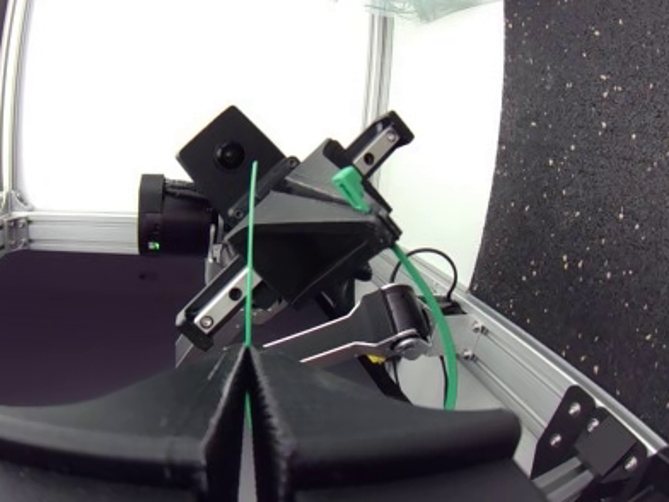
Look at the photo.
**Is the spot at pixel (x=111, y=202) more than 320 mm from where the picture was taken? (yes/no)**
Yes

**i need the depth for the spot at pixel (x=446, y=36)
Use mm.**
Approx. 564 mm

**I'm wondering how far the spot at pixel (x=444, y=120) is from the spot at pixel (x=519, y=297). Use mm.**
Approx. 310 mm

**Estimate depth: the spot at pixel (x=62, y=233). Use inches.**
Approx. 23.9 in

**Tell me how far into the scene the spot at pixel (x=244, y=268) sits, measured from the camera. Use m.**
Approx. 0.186 m

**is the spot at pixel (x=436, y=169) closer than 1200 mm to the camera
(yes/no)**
Yes

